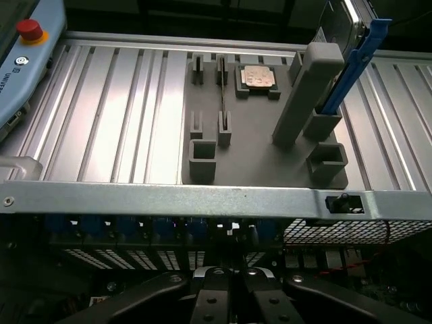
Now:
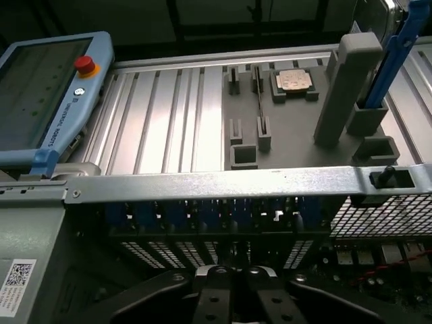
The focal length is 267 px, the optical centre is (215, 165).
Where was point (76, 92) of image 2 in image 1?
[18, 61]
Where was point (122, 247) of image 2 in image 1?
[65, 253]
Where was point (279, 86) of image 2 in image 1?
[243, 81]
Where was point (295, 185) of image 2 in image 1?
[255, 206]
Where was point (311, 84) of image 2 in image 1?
[274, 82]
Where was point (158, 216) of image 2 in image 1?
[108, 223]
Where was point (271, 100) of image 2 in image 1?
[234, 94]
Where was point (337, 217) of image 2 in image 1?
[289, 228]
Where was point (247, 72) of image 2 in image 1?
[212, 62]
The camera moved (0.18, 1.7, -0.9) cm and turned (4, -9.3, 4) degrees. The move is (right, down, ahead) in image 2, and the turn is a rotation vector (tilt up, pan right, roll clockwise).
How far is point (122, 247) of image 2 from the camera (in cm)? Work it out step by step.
In image 1: (65, 253)
Lens distortion: small
Without the rotation = (65, 253) rotated by (-4, 9.3, -4) degrees = (121, 275)
Parallax in y = 275 − 247 = 28 px
Pixels from centre = 275 − 165 = 110 px
Depth = (focal length × move down − pixels from centre × move ahead) / parallax = (267 × 1.7 − 110 × (-0.9)) / 28 = (453.9 − (-99)) / 28 = 552.9 / 28 = 19.7 cm
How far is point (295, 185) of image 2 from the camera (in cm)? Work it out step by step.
In image 1: (255, 206)
Lens distortion: small
Without the rotation = (255, 206) rotated by (-4, 9.3, -4) degrees = (305, 223)
Parallax in y = 223 − 185 = 38 px
Pixels from centre = 223 − 165 = 58 px
Depth = (focal length × move down − pixels from centre × move ahead) / parallax = (267 × 1.7 − 58 × (-0.9)) / 38 = (453.9 − (-52.2)) / 38 = 506.1 / 38 = 13.3 cm
